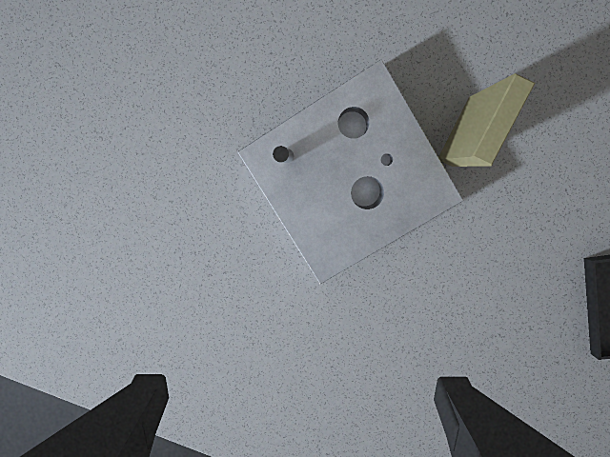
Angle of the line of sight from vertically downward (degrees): 9
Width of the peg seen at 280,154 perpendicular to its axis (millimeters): 10
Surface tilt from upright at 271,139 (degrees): 90
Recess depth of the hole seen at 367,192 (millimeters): 26
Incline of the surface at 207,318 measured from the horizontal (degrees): 0
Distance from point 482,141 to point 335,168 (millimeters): 94
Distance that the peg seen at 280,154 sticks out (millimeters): 34
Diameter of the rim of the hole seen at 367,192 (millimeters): 22
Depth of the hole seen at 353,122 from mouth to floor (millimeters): 25
